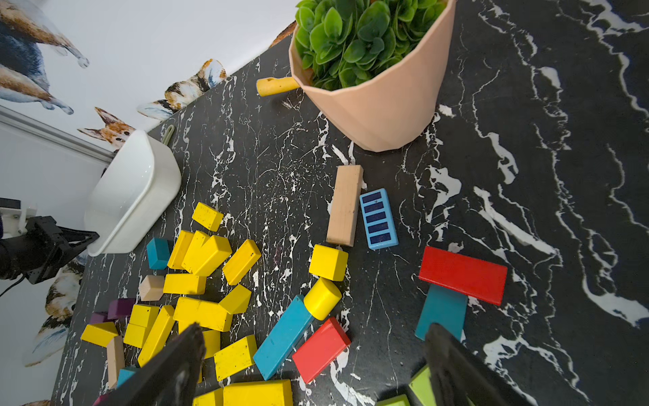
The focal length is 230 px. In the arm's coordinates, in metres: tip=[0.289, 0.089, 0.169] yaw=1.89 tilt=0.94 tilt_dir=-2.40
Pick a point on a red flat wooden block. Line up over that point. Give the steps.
Red flat wooden block: pixel (463, 274)
Where the gripper would land: (395, 314)
Offset right in the picture ≈ 0.063 m
Offset up in the picture ≈ 0.032 m
Picture right, in the arm's axes = (cos(yaw), sin(yaw)) = (cos(1.89), sin(1.89)) = (-0.314, 0.949)
Picture up, in the arm's axes = (-sin(yaw), cos(yaw)) = (-0.949, -0.314)
Move = offset right × picture right + offset up × picture up = 0.063 × (-0.314, 0.949) + 0.032 × (-0.949, -0.314) = (-0.050, 0.050) m
Target = tip + move = (0.289, 0.089) + (-0.050, 0.050) = (0.239, 0.139) m
Length of the move = √((-0.050)² + 0.050²) = 0.071 m
Lined up before moving (within 0.02 m)? 0.071 ≥ 0.02, so no
